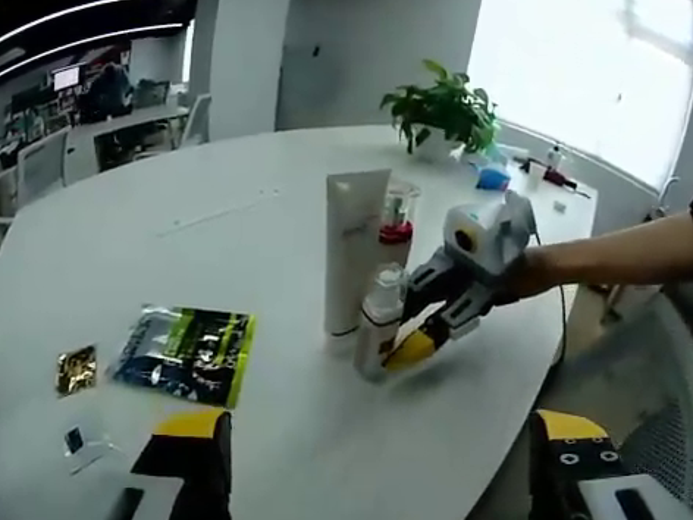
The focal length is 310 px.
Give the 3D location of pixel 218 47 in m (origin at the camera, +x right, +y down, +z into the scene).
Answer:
(-1.190, -1.869, 2.109)

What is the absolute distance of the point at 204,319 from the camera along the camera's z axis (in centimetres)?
32.6

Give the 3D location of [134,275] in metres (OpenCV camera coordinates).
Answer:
(-0.313, 0.018, 0.379)

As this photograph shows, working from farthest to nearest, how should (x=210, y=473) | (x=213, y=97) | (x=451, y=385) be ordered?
(x=213, y=97) → (x=451, y=385) → (x=210, y=473)

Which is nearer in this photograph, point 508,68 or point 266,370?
point 266,370

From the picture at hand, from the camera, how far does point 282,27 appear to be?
237.5cm

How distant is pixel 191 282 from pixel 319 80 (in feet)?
10.980

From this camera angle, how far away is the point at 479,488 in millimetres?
191

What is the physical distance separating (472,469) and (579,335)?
1757 mm

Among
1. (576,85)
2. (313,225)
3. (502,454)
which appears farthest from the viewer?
(576,85)

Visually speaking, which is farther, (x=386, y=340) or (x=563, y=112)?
(x=563, y=112)

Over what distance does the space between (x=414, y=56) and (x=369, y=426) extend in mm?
2867

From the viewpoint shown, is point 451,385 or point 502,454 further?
point 451,385

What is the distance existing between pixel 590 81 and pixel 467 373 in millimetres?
2398

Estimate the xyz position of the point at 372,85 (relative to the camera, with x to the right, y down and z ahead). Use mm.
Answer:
(206, -1687, 2671)

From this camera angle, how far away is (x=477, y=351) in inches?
12.78

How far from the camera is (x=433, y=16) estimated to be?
1.993 m

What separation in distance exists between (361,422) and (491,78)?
2577mm

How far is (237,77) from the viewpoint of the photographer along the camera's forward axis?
2.414 meters

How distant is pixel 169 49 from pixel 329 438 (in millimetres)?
6451

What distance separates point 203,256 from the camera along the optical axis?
0.434m

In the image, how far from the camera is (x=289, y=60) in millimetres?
3203

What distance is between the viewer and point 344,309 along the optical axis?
0.278m
